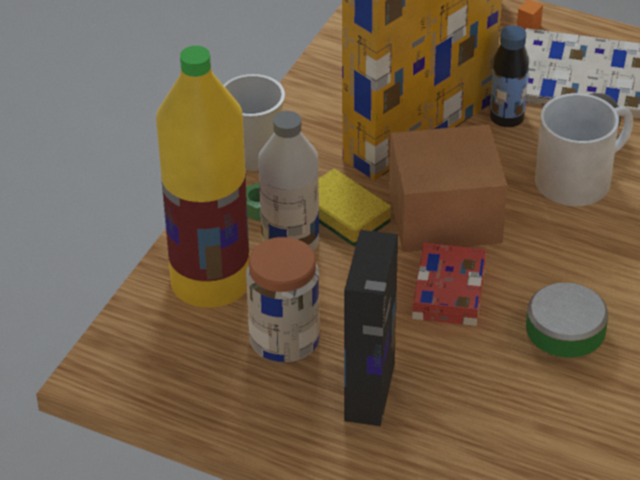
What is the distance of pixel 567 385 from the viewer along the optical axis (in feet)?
6.370

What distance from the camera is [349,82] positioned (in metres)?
2.112

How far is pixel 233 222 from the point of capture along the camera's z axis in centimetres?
195.9

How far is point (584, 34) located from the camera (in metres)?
2.374

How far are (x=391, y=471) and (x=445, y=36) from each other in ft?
1.761

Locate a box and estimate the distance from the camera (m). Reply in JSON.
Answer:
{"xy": [447, 187], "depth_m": 2.034}

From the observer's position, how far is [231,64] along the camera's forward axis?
3.477 m

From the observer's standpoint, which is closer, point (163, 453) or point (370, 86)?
point (163, 453)

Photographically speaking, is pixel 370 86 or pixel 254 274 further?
pixel 370 86

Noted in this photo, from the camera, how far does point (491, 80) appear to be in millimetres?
2247

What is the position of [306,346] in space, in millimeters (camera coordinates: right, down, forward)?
(-14, 111, 1957)

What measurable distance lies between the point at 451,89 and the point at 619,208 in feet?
0.790

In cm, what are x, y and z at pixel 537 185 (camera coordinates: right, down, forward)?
(25.1, -6.3, 216.2)

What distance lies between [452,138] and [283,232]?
21.9 centimetres

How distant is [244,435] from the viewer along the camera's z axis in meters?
1.896

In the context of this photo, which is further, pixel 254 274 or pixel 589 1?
pixel 589 1

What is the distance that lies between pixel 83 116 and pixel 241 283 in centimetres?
141.2

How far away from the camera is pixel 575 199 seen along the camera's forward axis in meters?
2.134
